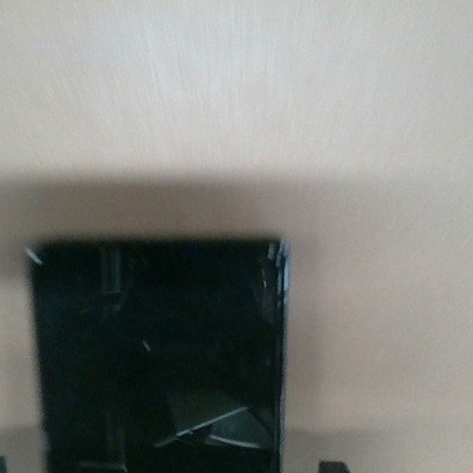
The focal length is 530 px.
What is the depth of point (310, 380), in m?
0.16
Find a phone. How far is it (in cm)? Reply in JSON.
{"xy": [162, 332], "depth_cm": 14.9}
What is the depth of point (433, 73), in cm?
14.3
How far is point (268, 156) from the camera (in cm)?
14.8
